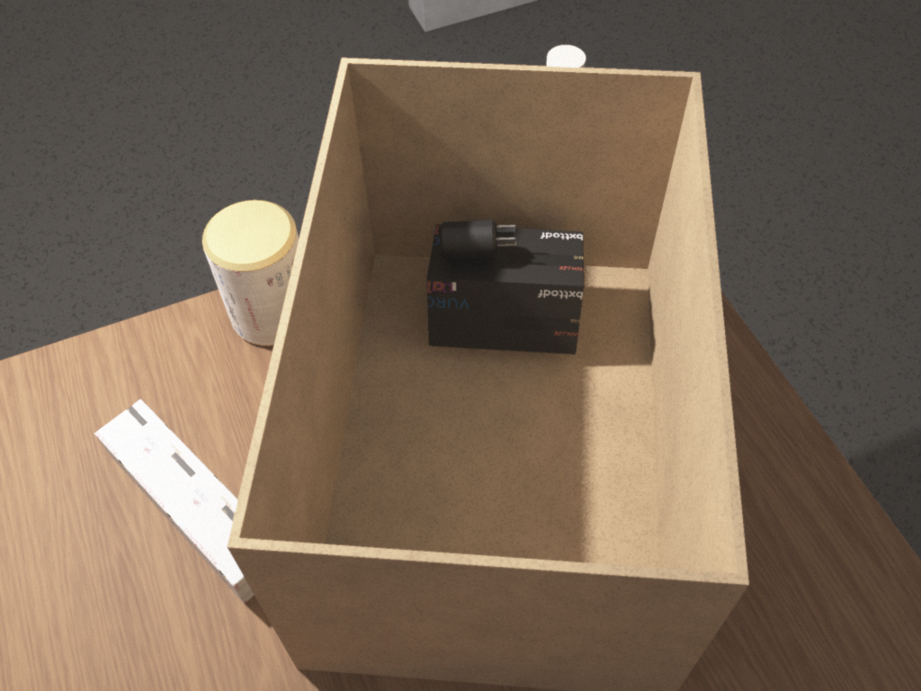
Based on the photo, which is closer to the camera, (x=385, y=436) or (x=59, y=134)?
(x=385, y=436)

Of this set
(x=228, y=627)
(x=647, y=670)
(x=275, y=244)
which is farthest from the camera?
(x=275, y=244)

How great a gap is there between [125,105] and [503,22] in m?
0.867

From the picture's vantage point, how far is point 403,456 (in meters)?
0.743

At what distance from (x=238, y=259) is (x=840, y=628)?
1.703ft

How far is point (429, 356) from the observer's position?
0.796 meters

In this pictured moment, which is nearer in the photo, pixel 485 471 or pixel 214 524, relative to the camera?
pixel 214 524

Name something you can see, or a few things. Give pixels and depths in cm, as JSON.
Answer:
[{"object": "box", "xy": [509, 295], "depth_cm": 73.9}]

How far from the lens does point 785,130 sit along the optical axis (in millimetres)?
1942

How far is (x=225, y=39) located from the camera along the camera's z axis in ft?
7.029

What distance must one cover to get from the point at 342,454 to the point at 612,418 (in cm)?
22.0

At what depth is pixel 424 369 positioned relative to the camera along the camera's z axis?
789mm

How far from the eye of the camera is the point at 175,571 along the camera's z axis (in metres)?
0.695

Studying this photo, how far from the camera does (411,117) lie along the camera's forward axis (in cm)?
72.0

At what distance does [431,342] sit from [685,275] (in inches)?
9.00

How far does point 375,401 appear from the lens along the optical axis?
2.532 feet

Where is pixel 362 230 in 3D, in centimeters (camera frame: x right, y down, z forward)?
(-8.2, -9.7, 78.8)

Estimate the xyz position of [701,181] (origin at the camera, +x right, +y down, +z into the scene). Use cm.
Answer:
(15.8, -10.8, 61.4)
